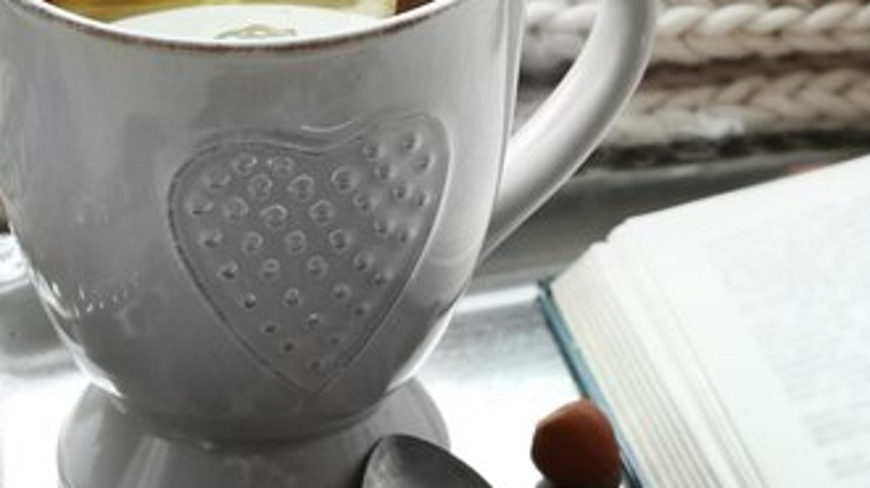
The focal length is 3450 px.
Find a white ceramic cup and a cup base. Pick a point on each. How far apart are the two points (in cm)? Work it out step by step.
White ceramic cup: at (272, 151), depth ≈ 49.0 cm
Cup base: at (222, 476), depth ≈ 53.7 cm
Difference in the image plane ≈ 4.6 cm
Depth difference = 53.7 − 49.0 = 4.7 cm
Straight-line distance = √(difference in the image plane² + depth difference²) = √(4.6² + 4.7²) = 6.6 cm
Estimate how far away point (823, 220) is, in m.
0.60
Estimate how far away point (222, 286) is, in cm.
50.6
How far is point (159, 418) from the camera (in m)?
0.53
